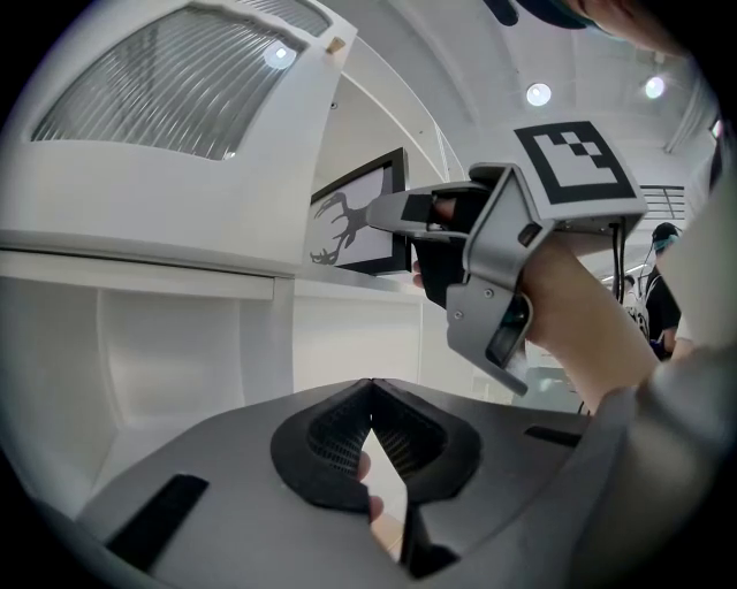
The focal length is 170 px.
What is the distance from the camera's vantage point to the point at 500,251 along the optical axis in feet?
0.216

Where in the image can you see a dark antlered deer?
(346, 219)

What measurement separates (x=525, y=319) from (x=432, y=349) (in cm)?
71.5

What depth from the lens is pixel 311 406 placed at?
0.230ft

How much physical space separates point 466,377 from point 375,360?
16.06 inches

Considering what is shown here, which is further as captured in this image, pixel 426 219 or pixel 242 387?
pixel 242 387

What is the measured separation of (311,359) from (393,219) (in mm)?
367

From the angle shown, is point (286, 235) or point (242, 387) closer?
point (286, 235)

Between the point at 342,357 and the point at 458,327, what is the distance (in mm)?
405

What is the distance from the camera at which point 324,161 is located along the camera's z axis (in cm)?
34.1

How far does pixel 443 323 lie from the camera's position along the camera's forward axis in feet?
2.330

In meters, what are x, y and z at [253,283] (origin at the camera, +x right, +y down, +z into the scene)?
(-0.075, -0.007, 0.100)

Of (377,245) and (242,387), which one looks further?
(242,387)

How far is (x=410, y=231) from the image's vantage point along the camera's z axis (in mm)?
122

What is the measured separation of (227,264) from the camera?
0.084 metres

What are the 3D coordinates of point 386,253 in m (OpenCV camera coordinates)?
(0.015, -0.039, 0.162)

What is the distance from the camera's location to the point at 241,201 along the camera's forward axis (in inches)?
3.15

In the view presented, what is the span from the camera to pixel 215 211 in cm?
7.0
